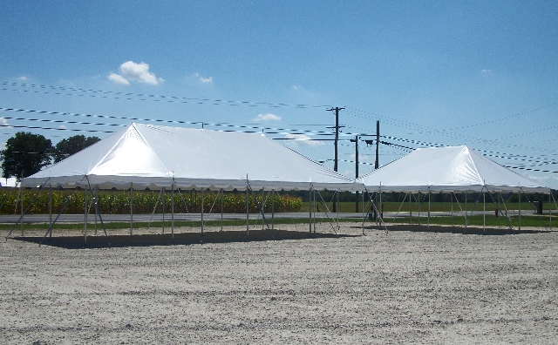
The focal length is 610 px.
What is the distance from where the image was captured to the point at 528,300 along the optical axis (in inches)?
313

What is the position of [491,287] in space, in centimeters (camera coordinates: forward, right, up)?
(902, 314, -170)

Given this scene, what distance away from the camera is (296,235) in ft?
66.0

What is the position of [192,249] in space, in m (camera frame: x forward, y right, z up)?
(14.73, -2.10, -1.86)

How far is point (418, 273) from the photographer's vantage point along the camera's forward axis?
1045 centimetres

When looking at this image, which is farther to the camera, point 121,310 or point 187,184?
point 187,184

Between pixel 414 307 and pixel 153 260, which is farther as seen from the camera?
pixel 153 260

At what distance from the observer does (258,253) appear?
1407cm

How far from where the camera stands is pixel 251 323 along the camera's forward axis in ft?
20.9

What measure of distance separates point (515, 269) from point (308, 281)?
4279mm

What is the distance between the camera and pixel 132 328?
6.10 meters

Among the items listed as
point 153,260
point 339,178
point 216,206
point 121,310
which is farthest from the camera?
point 216,206

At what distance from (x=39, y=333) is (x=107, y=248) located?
8.98 metres

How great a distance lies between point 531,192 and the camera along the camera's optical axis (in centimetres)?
2244

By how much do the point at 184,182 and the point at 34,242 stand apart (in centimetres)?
422

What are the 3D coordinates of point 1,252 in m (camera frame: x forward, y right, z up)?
(13.55, -6.17, -1.77)

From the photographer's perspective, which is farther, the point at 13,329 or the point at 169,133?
the point at 169,133

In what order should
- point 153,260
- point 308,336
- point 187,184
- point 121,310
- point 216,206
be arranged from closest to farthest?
point 308,336
point 121,310
point 153,260
point 187,184
point 216,206

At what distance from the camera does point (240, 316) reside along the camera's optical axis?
6.71 metres

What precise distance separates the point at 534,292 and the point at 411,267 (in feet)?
10.2

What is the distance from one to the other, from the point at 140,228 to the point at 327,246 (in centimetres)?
922

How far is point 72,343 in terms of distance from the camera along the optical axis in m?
5.45

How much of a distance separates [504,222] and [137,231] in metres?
17.6
